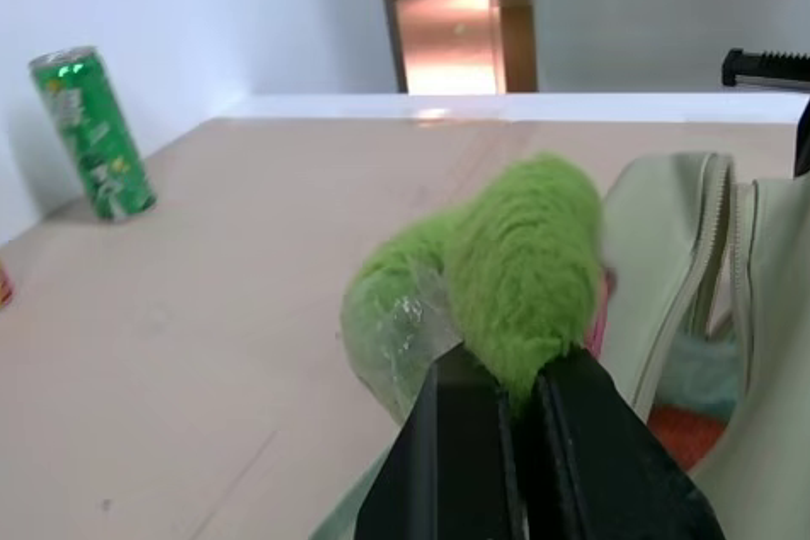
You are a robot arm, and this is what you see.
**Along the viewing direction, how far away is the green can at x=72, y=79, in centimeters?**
~52.7 centimeters

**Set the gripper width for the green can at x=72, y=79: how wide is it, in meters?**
~0.051 meters

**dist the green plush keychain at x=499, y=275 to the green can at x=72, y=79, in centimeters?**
~57.4 centimeters

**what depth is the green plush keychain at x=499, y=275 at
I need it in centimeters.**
~7.9 centimeters

